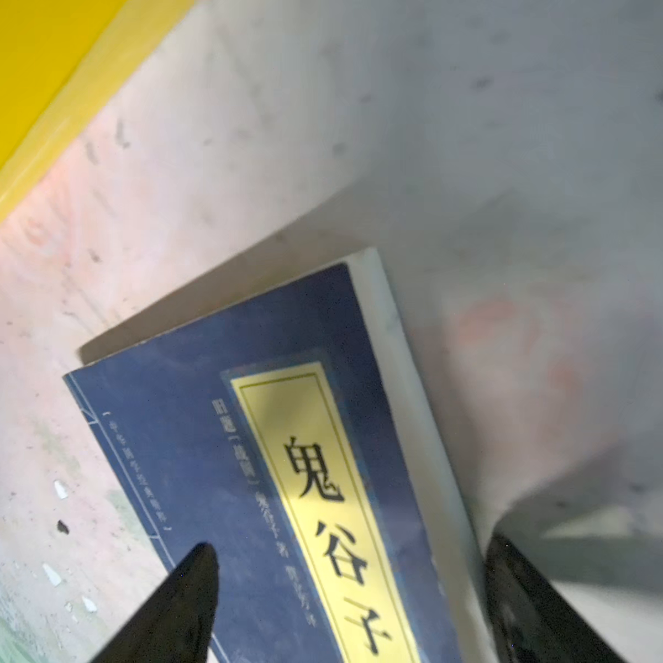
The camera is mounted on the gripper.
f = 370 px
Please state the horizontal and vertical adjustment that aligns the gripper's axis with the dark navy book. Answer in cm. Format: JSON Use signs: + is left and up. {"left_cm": 2.2, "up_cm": 3.1}
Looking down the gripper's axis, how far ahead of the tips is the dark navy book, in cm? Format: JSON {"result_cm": 1.2}
